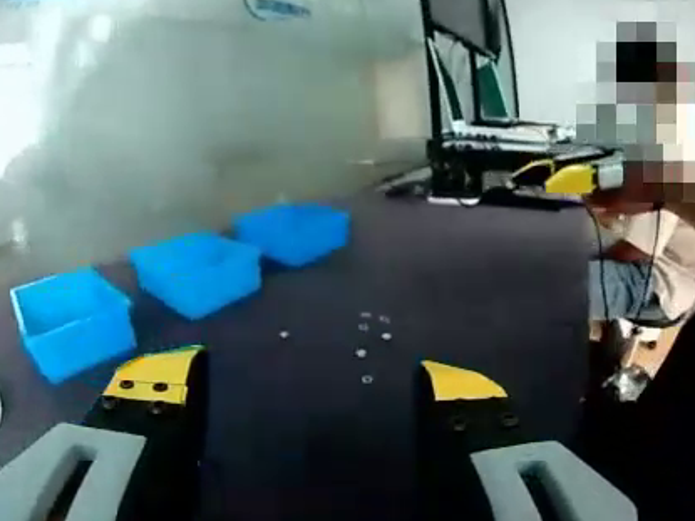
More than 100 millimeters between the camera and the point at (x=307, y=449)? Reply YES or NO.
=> YES.
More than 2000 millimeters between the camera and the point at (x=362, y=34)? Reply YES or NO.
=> NO.
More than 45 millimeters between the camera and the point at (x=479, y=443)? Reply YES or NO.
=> YES.
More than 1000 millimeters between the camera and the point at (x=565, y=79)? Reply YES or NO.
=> YES.
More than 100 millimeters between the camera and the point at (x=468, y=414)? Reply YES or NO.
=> NO.
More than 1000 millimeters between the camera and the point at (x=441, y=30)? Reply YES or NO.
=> NO.
